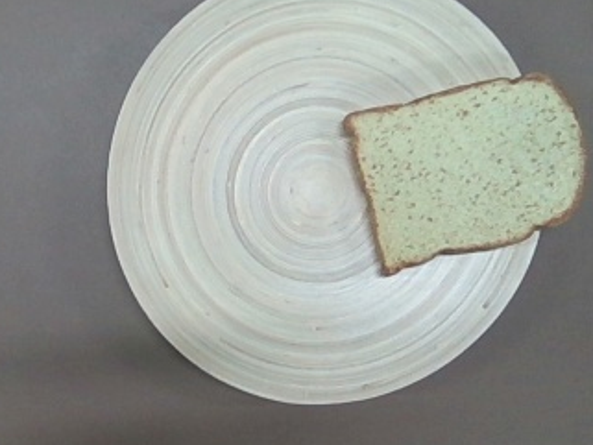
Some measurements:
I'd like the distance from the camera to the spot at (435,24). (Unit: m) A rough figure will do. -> 0.51 m
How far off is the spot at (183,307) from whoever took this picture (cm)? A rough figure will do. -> 50 cm
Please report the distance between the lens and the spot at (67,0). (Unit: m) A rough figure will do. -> 0.51 m
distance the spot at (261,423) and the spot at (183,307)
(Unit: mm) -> 114 mm
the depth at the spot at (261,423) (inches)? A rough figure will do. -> 21 in
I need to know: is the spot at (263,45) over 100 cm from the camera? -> nope
